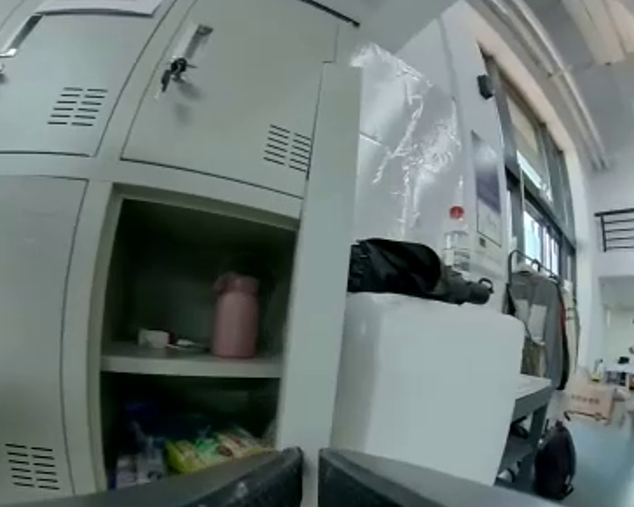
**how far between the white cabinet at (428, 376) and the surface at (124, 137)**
57.1 cm.

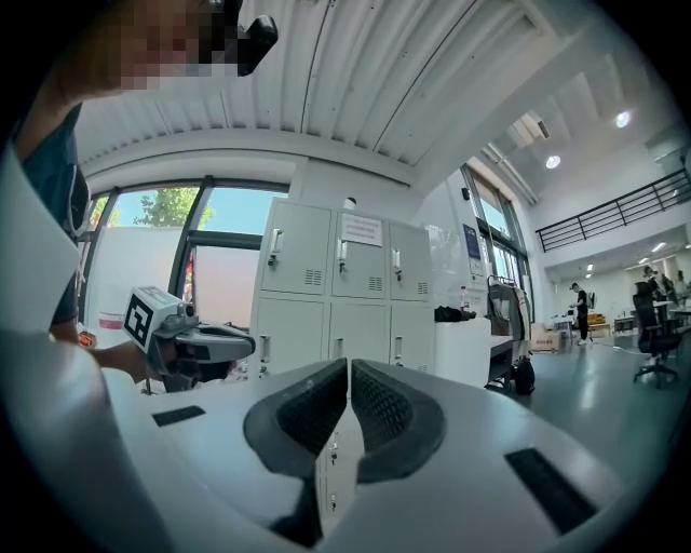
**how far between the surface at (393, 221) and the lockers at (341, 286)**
49.4 cm.

